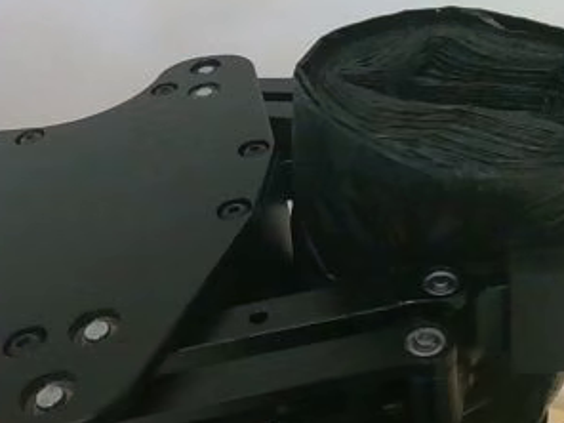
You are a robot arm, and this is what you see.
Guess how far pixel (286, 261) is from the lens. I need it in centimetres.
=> Close to 12.8 cm.
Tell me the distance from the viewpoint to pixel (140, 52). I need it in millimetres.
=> 364 mm.
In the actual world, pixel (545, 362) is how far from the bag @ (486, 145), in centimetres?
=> It comes to 3.2 cm.
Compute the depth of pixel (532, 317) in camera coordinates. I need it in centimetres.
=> Around 9.8 cm.
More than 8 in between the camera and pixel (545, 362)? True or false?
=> false
